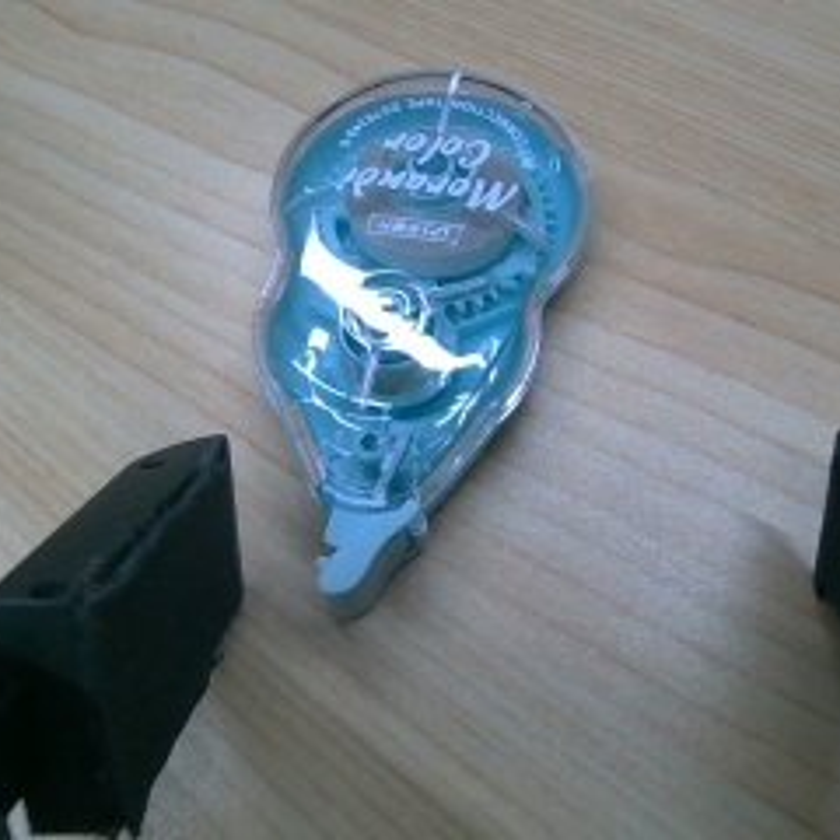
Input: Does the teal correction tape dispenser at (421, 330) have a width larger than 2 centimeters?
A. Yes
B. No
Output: A.
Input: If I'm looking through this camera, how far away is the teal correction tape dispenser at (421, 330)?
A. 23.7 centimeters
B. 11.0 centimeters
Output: B.
